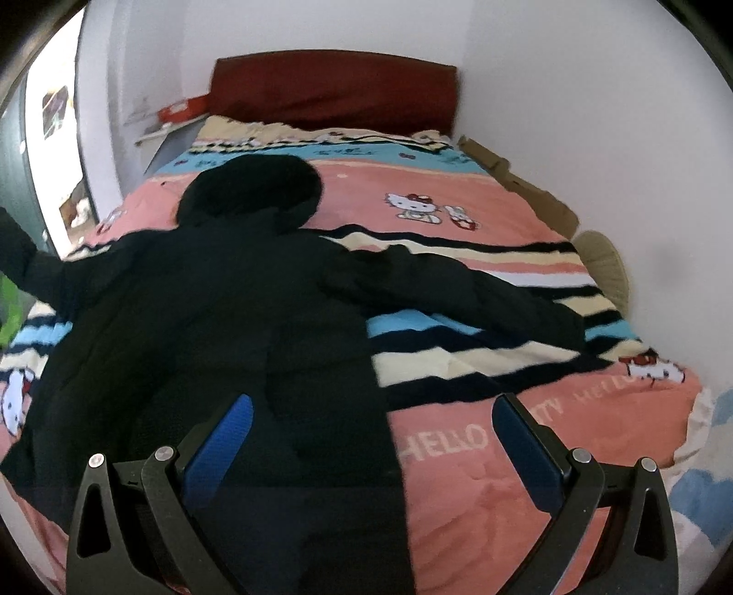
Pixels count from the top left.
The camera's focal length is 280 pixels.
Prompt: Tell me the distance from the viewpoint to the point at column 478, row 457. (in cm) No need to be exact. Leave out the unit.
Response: 24

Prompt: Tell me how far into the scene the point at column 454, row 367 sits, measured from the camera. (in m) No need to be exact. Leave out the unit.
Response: 0.33

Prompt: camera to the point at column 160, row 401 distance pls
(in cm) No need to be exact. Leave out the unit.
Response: 22

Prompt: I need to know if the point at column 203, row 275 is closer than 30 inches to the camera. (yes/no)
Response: yes

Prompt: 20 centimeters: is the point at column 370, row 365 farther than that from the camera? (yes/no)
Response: yes

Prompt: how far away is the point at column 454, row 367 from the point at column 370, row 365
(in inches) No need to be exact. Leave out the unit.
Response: 4

